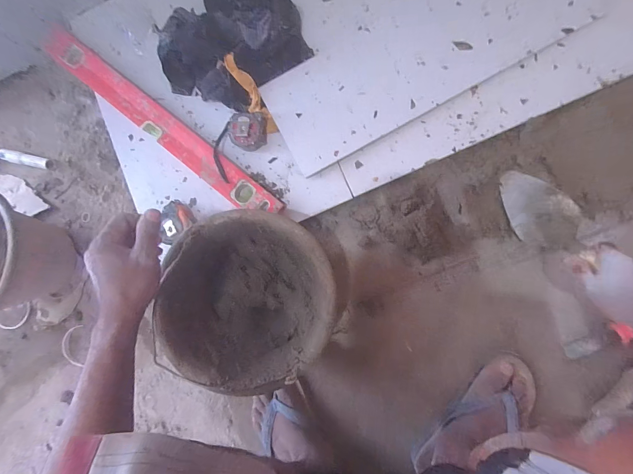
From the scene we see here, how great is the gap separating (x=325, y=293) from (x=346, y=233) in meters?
0.174

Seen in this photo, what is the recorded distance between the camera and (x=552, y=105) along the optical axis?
54.3cm

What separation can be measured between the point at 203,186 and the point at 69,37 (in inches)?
15.99

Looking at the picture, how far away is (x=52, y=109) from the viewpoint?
2.383 feet

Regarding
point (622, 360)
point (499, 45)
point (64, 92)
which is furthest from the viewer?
point (64, 92)

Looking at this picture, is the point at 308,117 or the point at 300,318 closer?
the point at 300,318

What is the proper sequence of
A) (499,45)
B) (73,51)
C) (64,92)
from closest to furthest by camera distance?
(499,45) → (73,51) → (64,92)

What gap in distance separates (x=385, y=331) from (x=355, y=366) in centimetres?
8.4

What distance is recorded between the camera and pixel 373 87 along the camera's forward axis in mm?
561

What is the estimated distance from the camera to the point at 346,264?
23.08 inches

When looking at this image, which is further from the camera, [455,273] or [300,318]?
[455,273]

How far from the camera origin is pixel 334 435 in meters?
0.539

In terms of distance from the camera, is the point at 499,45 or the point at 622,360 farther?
the point at 499,45

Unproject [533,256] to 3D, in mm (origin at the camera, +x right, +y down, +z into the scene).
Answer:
(380, 35, 545)

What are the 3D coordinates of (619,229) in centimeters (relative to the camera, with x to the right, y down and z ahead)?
(52.5, -1.3, 53.7)

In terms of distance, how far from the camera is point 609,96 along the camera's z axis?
0.529 m

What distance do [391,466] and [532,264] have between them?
42.0 cm

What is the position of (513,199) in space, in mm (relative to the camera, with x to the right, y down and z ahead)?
(343, -65, 542)

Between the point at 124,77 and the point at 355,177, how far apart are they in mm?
492

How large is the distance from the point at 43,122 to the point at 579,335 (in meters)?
1.165

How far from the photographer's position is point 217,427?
2.069ft

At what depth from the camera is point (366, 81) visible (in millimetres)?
565

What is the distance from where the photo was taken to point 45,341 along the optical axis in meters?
0.693
